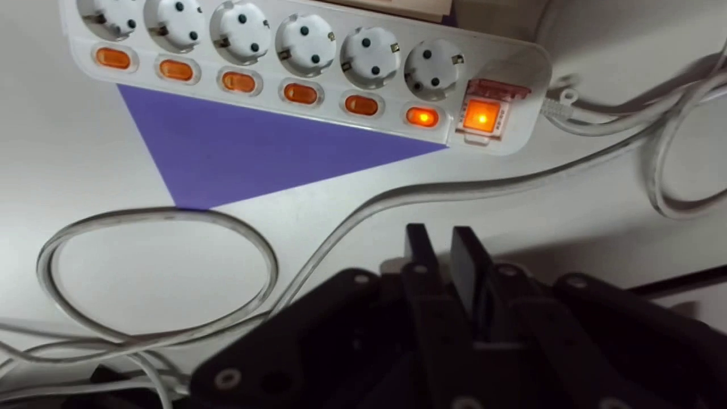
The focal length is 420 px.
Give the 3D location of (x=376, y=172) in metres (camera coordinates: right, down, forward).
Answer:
(0.009, -0.028, 0.343)

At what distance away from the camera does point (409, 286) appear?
4.69 inches

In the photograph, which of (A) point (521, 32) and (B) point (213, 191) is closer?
(A) point (521, 32)

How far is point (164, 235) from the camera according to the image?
1.217ft

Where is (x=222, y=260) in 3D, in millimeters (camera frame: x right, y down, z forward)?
(-130, 49, 380)

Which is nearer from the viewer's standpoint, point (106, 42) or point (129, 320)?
point (106, 42)

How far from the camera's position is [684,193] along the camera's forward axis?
34.1 centimetres

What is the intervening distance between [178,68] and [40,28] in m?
0.124

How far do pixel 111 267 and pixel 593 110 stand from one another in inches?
16.91

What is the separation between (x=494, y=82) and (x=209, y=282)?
30.0 centimetres

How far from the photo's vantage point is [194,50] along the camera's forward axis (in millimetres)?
272

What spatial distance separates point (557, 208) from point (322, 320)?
11.99 inches

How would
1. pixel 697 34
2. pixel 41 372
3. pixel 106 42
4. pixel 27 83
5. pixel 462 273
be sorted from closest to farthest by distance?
pixel 462 273 → pixel 106 42 → pixel 697 34 → pixel 27 83 → pixel 41 372

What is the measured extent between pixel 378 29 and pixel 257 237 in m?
0.201

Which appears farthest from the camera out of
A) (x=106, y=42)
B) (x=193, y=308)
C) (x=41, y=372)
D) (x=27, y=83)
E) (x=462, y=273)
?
(x=41, y=372)

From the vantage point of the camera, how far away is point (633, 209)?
1.148ft

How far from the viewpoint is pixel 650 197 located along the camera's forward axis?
0.329m

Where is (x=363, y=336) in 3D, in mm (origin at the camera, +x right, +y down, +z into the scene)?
(0, 38, 122)

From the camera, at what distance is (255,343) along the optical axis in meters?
0.093

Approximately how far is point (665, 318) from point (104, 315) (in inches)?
17.95

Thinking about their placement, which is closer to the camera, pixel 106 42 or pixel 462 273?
pixel 462 273

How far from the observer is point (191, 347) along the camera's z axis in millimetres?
416

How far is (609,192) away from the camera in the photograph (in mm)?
344
